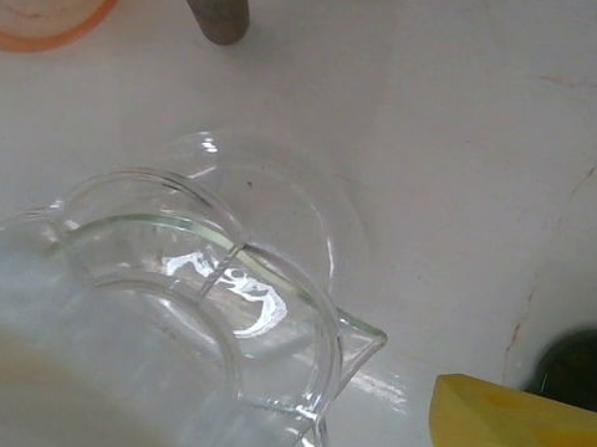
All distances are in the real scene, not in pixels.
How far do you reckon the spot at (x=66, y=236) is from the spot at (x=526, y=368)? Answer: 22.0 centimeters
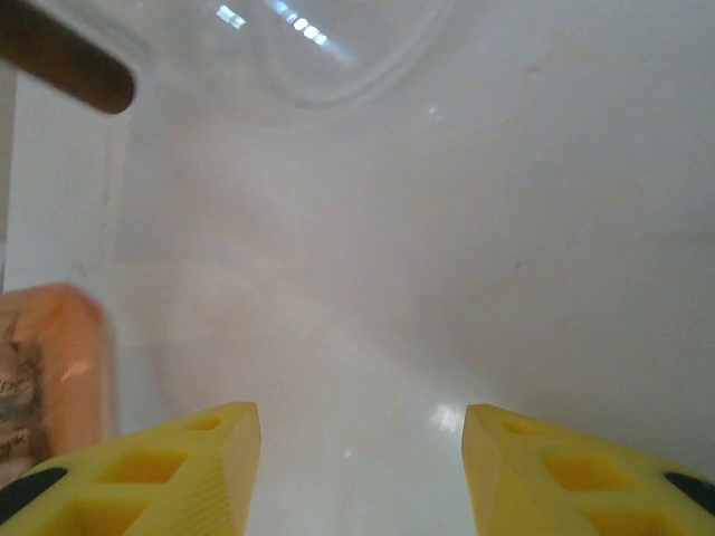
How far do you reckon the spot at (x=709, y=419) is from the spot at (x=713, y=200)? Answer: 4.1 centimeters
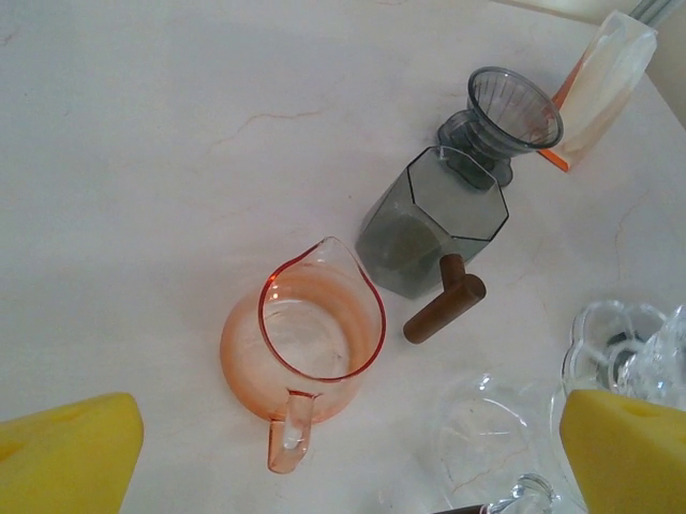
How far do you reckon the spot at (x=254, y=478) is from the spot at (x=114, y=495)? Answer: 20.1 centimeters
